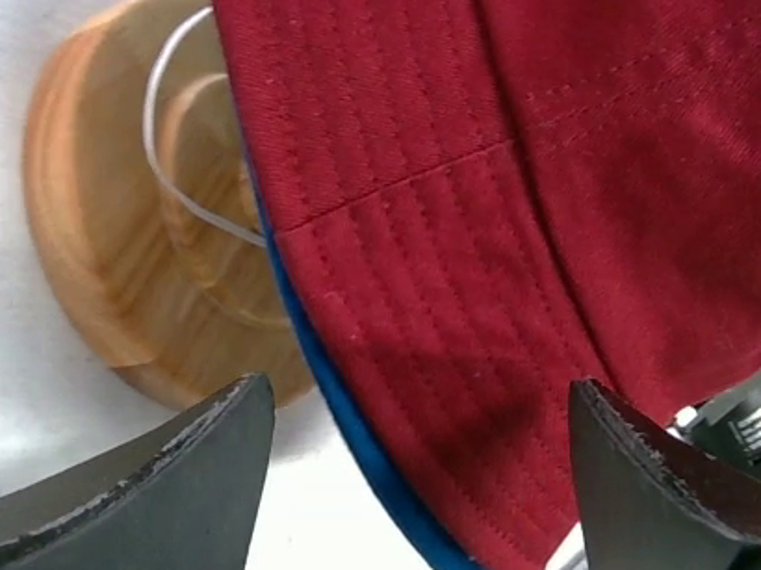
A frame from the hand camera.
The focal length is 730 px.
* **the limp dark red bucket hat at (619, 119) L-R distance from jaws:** right 3.8 centimetres
